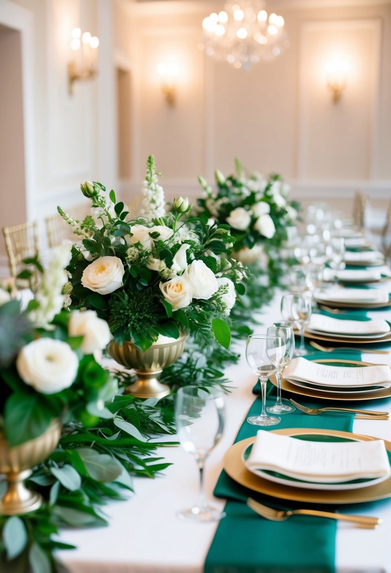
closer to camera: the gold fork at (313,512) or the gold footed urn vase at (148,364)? The gold fork
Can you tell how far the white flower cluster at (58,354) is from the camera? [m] About 1.29 metres
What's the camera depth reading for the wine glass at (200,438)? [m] About 1.34 metres
